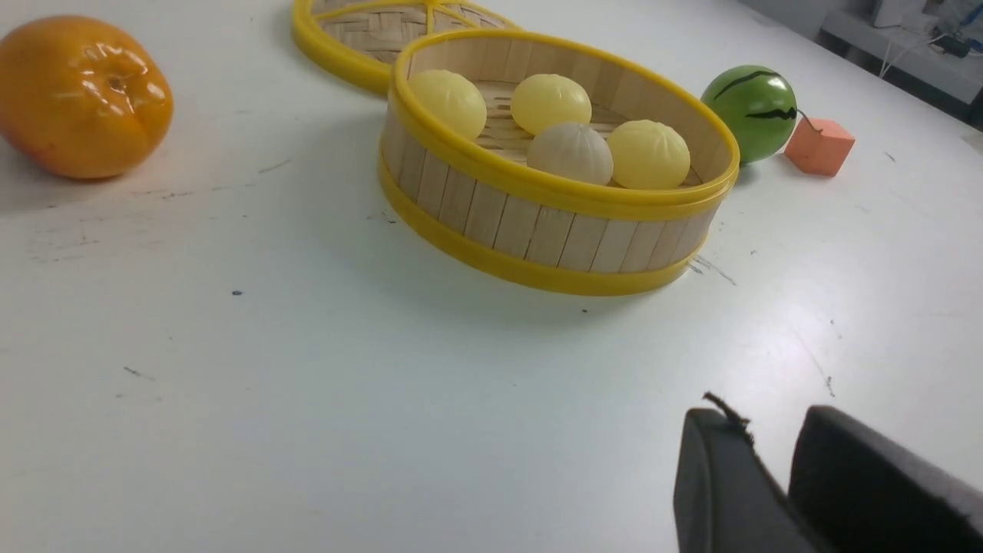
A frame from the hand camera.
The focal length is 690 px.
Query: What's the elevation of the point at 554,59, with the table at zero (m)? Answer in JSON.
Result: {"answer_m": 0.054}
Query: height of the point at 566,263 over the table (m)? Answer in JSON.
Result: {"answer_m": 0.020}
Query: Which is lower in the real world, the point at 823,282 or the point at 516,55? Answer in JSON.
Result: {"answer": "point at 823,282"}
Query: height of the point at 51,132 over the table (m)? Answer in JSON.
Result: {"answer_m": 0.040}
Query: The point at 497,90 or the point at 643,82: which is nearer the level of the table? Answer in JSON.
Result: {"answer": "point at 497,90"}
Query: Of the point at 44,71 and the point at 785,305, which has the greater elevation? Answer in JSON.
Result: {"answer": "point at 44,71"}
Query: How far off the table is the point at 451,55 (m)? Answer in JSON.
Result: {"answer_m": 0.053}
